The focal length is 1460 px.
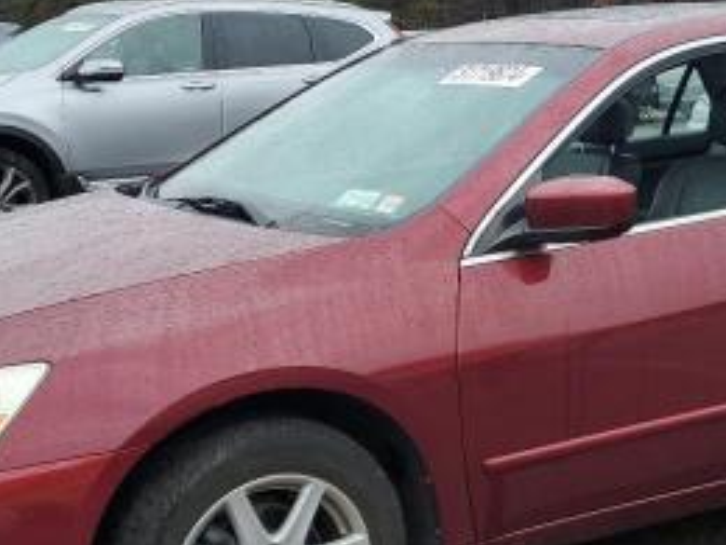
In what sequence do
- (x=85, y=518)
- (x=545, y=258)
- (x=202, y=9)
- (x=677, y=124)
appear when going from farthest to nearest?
1. (x=202, y=9)
2. (x=677, y=124)
3. (x=545, y=258)
4. (x=85, y=518)

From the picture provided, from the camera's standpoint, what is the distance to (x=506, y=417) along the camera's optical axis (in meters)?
3.48

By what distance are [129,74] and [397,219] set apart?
7112 millimetres

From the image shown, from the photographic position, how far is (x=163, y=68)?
10500 mm

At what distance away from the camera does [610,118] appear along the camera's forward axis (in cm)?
391

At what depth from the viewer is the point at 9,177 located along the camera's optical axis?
32.6ft

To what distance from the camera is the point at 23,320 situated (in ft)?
10.5

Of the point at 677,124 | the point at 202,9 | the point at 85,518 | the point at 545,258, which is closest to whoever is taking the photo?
the point at 85,518

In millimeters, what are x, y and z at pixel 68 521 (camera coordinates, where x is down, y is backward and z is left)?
(507, -3004, 597)

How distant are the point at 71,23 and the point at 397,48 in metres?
6.58

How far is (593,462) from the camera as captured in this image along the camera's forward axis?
3616 mm

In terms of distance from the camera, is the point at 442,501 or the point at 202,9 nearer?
the point at 442,501

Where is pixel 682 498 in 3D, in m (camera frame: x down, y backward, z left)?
(0.60, -3.82, -0.85)

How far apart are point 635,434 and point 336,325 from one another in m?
0.88

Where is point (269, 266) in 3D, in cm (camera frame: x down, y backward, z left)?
(-1, -339, 21)

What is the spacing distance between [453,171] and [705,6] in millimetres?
1163

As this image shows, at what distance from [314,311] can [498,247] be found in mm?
511

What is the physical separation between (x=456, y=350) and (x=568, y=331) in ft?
1.03

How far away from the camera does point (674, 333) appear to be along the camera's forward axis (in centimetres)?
369

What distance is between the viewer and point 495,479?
3490 millimetres

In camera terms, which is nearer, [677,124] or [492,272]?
[492,272]

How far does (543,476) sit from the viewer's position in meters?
3.55

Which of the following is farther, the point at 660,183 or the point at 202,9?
the point at 202,9
